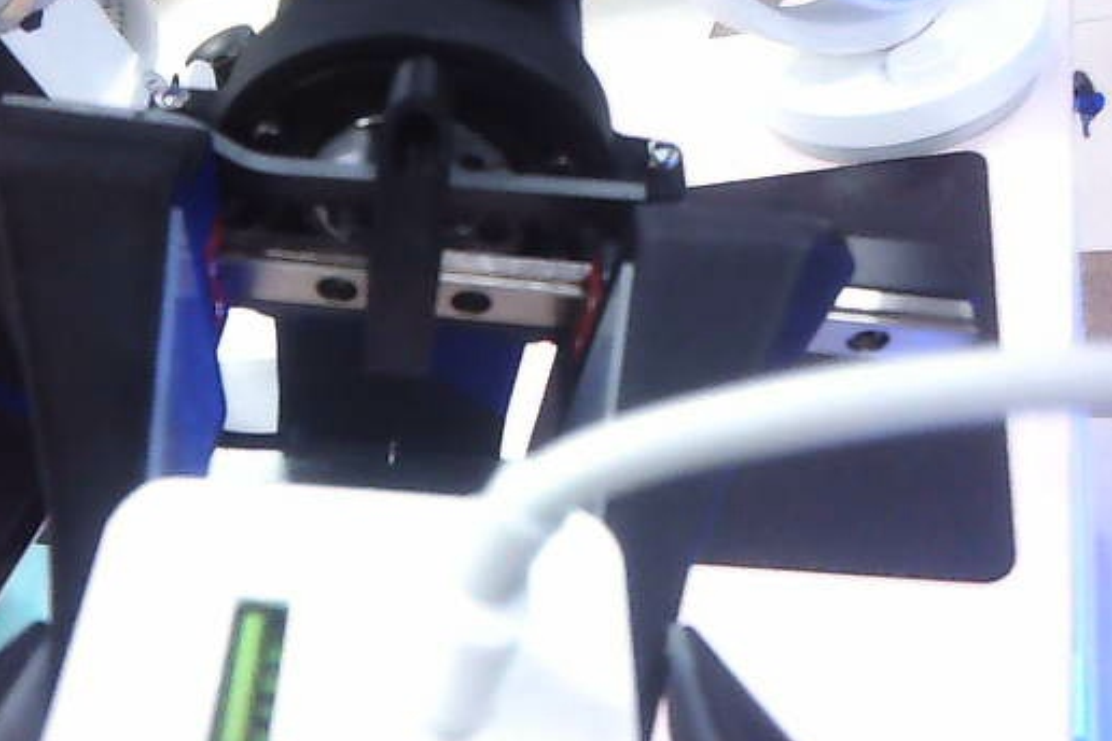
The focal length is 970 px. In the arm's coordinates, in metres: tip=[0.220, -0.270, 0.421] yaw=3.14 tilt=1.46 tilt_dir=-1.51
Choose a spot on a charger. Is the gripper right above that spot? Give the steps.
Charger: at (332, 636)
Going straight down, the gripper lands at: (360, 639)
Offset right in the image ~ 0.008 m, after correcting for the viewing angle (in raw pixels, the point is left of the landing spot)
Offset up in the image ~ -0.011 m
Image right, in the arm's axes = (cos(yaw), sin(yaw)) = (cos(3.14), sin(3.14)) = (-1.000, 0.002)
Image up, in the arm's axes = (-sin(yaw), cos(yaw)) = (-0.002, -1.000)
Move = offset right * image right + offset up * image up = 0.008 * (-1.000, 0.002) + (-0.011) * (-0.002, -1.000) = (-0.008, 0.011) m
Goal = tip + move = (0.220, -0.270) + (-0.008, 0.011) = (0.212, -0.259) m
Length of the move = sqrt((-0.008)**2 + 0.011**2) = 0.014 m
Lined up (within 0.02 m)? 0.014 < 0.02, so yes
